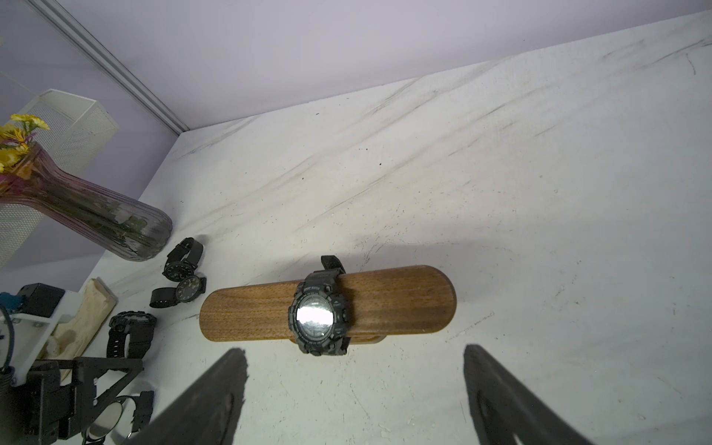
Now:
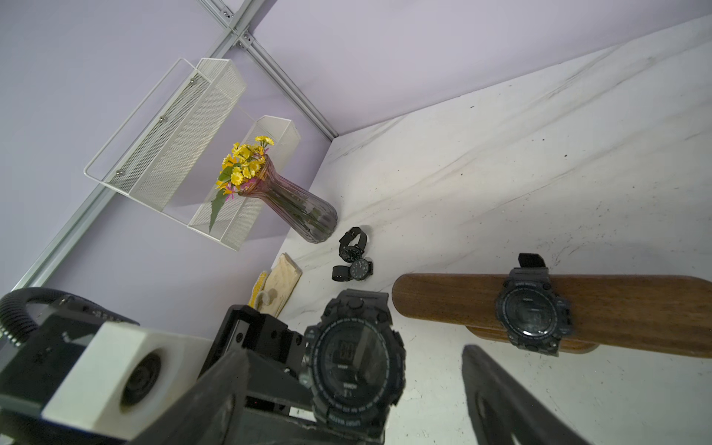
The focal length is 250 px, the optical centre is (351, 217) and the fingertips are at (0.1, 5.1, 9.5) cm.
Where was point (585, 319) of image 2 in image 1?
[360, 315]
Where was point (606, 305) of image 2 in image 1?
[374, 299]
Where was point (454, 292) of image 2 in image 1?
[260, 305]
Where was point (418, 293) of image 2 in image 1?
[226, 312]
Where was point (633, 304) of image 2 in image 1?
[391, 294]
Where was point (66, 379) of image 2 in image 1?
out of view
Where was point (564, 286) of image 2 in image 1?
[348, 285]
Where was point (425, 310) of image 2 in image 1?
[231, 330]
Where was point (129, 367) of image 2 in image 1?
out of view
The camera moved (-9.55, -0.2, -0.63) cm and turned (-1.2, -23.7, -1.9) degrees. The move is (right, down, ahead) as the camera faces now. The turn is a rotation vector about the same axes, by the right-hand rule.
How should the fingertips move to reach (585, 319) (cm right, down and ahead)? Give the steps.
Match in image 1: (360, 315)
Lens distortion: small
With the camera's turn undone = (360, 315) rotated by (1.2, 23.7, 1.9) degrees = (467, 321)
Shift in x = 467 - 585 = -118 px
Pixels from centre = 467 - 351 = 116 px
Depth = (focal length * move right - pixels from centre * move ahead) / shift = (250 * (-9.55) - 116 * (-0.63)) / (-118) = (-2387.5 - (-73.08)) / (-118) = -2314.42 / (-118) = 19.6 cm
Right of the camera: about 18.4 cm
Down from the camera: about 7.6 cm
Offset = (right, down, depth) - fingertips = (18.4, 7.6, 19.6) - (0.1, 5.1, 9.5) = (18.3, 2.5, 10.1) cm
If I closed now, would that point be between the fingertips? no
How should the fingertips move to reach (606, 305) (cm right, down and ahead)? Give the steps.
Match in image 1: (374, 299)
Lens distortion: small
With the camera's turn undone = (374, 299) rotated by (1.2, 23.7, 1.9) degrees = (485, 306)
Shift in x = 485 - 606 = -121 px
Pixels from centre = 485 - 351 = 134 px
Depth = (focal length * move right - pixels from centre * move ahead) / shift = (250 * (-9.55) - 134 * (-0.63)) / (-121) = (-2387.5 - (-84.42)) / (-121) = -2303.08 / (-121) = 19.0 cm
Right of the camera: about 19.5 cm
Down from the camera: about 6.3 cm
Offset = (right, down, depth) - fingertips = (19.5, 6.3, 19.0) - (0.1, 5.1, 9.5) = (19.4, 1.2, 9.5) cm
If I closed now, would that point be between the fingertips? no
